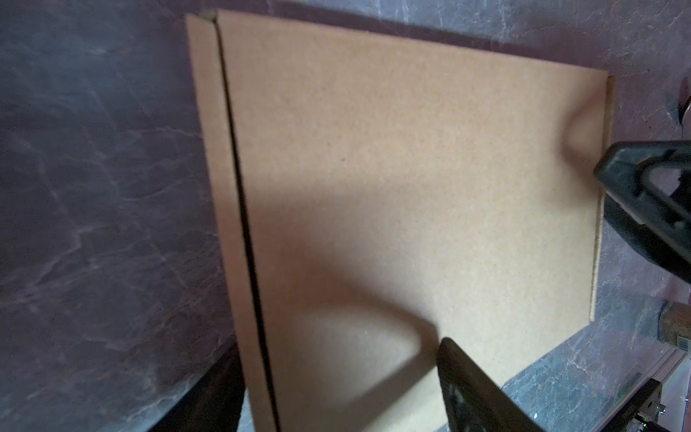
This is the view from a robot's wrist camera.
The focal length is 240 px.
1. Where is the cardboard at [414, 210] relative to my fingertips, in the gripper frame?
1.0in right / 2.0in up / 0.5in forward
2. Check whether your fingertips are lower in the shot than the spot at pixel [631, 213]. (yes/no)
yes
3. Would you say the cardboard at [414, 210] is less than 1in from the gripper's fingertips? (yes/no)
no
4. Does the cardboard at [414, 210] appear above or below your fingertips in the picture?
above
